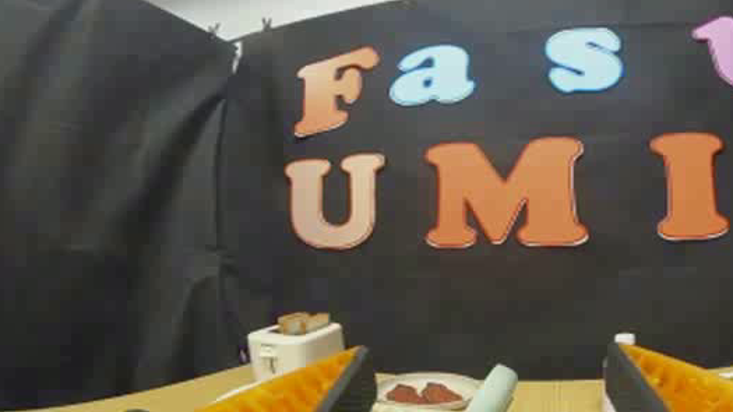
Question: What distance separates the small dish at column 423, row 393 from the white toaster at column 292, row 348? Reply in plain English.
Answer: My estimate is 9.8 inches.

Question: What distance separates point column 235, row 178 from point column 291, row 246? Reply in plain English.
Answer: My estimate is 11.5 inches.

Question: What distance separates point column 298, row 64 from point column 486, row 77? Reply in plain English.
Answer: My estimate is 21.2 inches.

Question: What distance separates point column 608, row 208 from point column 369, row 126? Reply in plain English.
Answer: My estimate is 22.8 inches.

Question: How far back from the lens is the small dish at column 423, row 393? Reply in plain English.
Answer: That's 29.7 inches.

